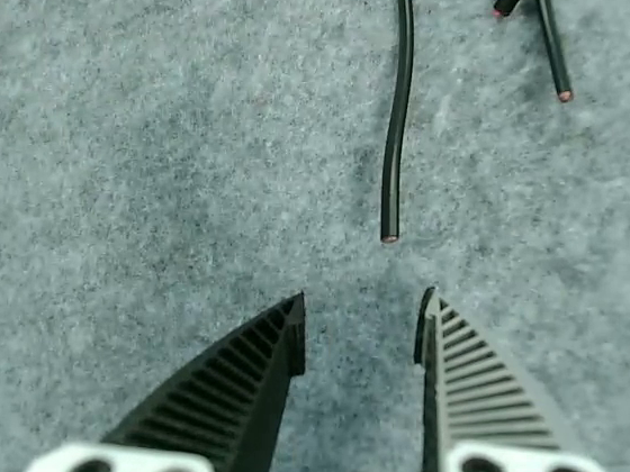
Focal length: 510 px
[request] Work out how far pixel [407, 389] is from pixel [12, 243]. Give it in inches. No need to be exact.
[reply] 6 in
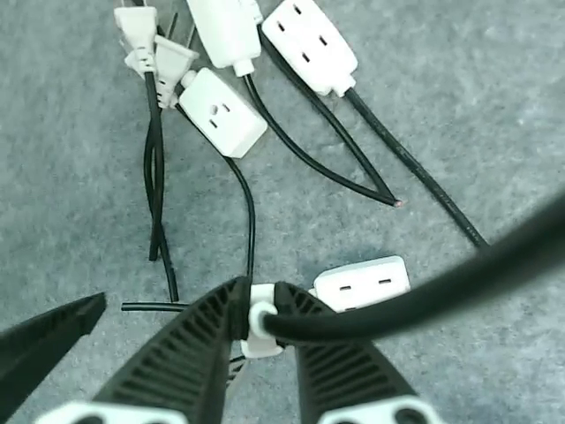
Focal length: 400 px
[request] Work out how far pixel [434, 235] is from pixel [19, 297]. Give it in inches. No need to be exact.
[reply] 12 in
